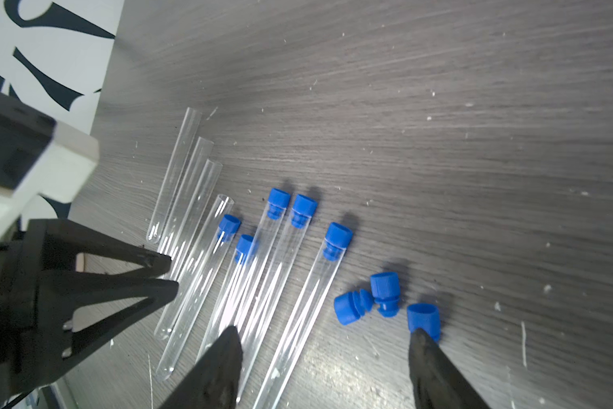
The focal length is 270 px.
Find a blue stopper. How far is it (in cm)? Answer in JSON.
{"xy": [423, 312], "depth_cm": 13.6}
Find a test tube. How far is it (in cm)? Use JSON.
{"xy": [326, 263], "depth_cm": 18.6}
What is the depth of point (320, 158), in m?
0.21
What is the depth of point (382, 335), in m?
0.16
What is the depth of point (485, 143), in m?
0.14
